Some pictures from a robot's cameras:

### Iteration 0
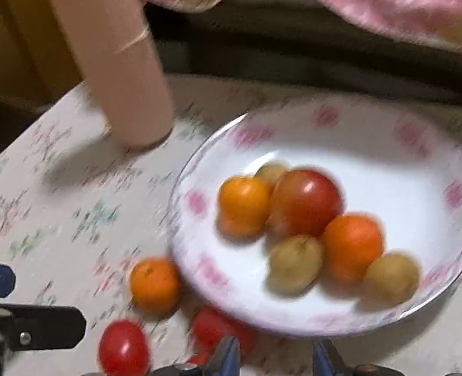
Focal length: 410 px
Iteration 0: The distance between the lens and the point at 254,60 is 0.326 m.

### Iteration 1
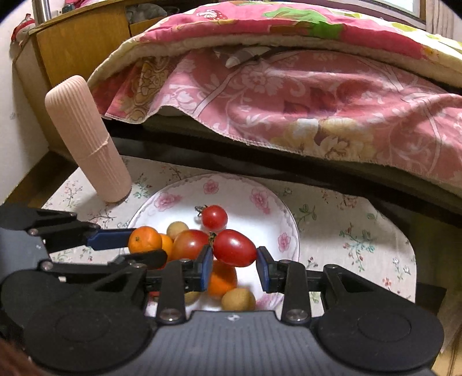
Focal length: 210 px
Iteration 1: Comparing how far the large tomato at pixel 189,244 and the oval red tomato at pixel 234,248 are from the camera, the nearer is the oval red tomato.
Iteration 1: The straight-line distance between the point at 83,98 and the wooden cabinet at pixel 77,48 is 0.529 m.
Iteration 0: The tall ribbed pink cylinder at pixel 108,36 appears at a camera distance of 0.274 m.
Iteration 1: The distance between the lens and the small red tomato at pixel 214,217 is 0.223 m.
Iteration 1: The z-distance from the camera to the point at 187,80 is 0.188 m.
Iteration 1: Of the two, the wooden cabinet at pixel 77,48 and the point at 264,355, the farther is the wooden cabinet at pixel 77,48.
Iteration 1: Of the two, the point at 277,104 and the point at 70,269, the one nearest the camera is the point at 70,269.
